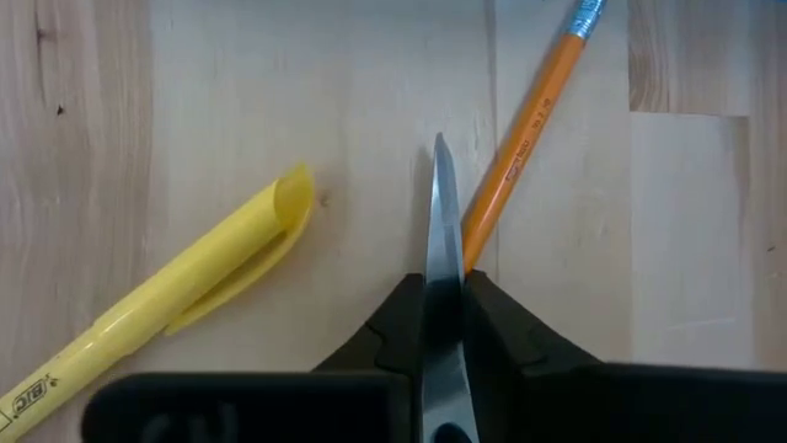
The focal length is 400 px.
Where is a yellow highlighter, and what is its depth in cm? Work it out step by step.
Position in the image: (214, 270)
Endpoints: (139, 287), (174, 331)
Size in the image = sqrt((174 - 139)^2 + (331 - 287)^2) = 56 px
Physical size ≈ 1.3 cm
Depth = focal length * physical size / size in the image = 400 * 1.3 / 56 = 9.3 cm
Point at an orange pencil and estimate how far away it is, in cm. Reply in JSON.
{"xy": [531, 121], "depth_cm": 11.2}
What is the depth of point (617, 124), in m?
0.12
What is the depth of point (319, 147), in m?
0.11
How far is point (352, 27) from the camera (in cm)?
10.8
